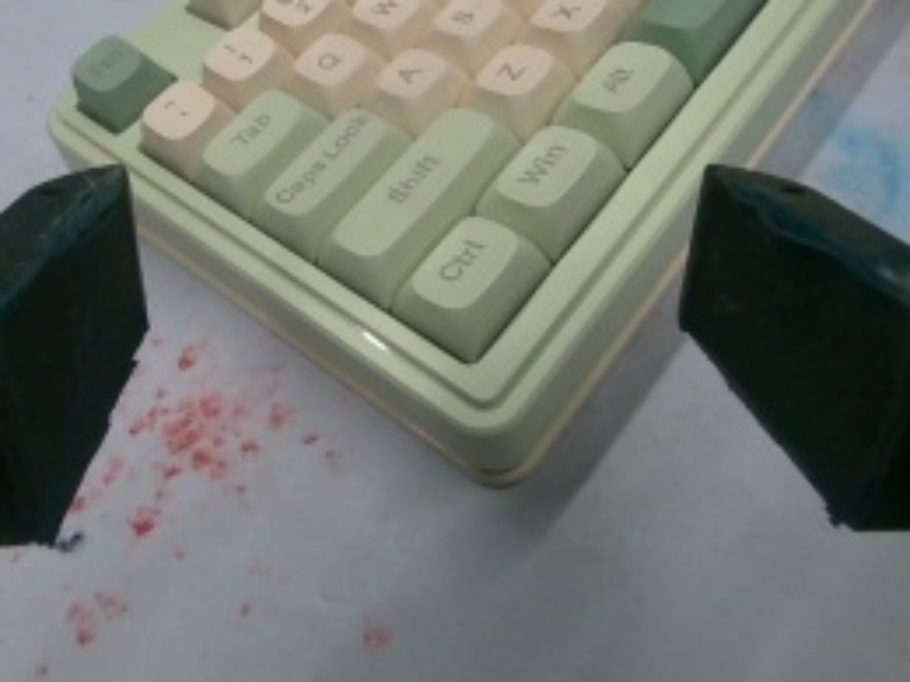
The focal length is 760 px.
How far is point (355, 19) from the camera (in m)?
0.167
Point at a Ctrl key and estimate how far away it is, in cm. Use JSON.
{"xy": [463, 292], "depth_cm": 12.3}
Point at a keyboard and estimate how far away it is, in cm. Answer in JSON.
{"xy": [495, 29], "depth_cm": 15.6}
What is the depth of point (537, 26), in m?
0.151
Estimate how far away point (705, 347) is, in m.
0.100
